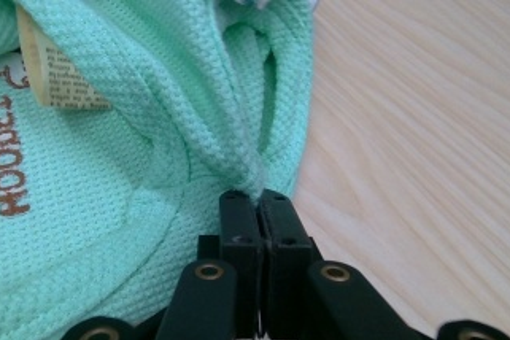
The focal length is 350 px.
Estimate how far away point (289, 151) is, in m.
0.122
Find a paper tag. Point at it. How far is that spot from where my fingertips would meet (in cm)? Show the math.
Where the fingertips would meet: pixel (244, 210), depth ≈ 11.2 cm
Paper tag: pixel (61, 67), depth ≈ 9.5 cm
Forward = object depth - fingertip depth = 9.5 - 11.2 = -1.7 cm
Right of the fingertips ≈ -5.2 cm
Down from the fingertips ≈ -4.0 cm
Distance = √(forward² + right² + down²) = √((-1.7)² + (-5.2)² + (-4.0)²) = 6.8 cm
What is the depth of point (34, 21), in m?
0.093
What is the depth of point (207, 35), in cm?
10.1
